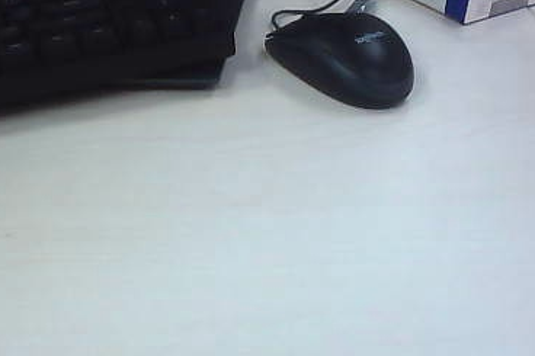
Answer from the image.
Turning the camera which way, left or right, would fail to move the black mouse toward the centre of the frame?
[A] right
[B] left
B
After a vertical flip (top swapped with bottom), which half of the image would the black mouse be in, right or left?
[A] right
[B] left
A
